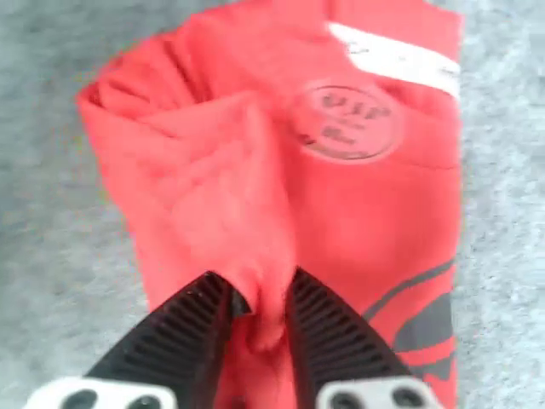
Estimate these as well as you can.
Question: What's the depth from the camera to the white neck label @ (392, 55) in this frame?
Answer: 0.13m

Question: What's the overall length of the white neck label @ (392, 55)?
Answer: 0.04m

